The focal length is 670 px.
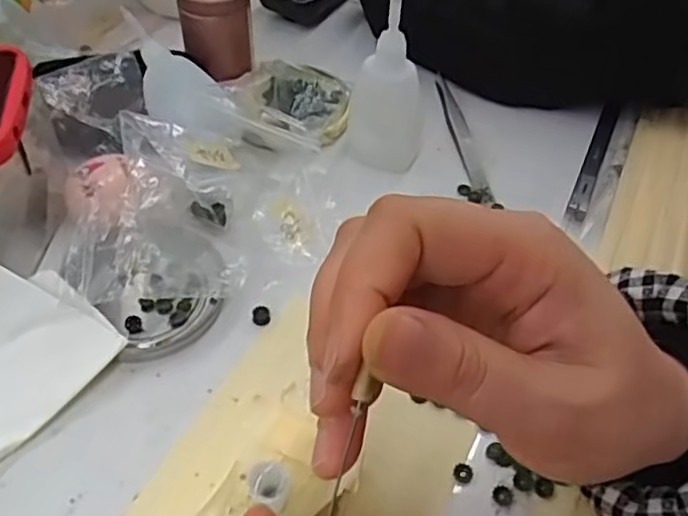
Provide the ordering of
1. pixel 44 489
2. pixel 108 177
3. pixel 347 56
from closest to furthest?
pixel 44 489, pixel 108 177, pixel 347 56

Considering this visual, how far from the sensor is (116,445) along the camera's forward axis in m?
0.28

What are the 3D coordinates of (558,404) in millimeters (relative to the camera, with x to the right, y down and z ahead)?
(53, 36, 164)

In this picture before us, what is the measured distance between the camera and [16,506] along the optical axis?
26.8 centimetres

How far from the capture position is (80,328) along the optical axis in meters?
0.31

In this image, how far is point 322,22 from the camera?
51.9 cm

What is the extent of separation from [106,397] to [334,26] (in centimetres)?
34.1

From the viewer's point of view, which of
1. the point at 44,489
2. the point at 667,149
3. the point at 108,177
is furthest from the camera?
the point at 667,149

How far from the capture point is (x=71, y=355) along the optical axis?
301 mm

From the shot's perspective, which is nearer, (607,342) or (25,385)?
(607,342)

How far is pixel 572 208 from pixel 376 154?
4.65 inches

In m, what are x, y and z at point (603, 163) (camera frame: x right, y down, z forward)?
(0.163, -0.059, 0.416)

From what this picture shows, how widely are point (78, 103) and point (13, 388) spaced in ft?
0.56

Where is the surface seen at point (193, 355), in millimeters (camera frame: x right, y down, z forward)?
(-69, 45, 314)

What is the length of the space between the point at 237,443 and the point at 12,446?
0.10m

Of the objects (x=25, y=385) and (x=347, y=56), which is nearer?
(x=25, y=385)

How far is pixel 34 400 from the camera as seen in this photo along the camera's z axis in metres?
0.29

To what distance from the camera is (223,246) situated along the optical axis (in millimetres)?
352

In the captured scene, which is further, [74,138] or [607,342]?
[74,138]

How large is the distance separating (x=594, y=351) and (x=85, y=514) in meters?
0.20

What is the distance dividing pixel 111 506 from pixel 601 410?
0.642 feet

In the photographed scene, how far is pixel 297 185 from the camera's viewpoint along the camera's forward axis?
0.39 metres

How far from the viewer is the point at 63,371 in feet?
0.98
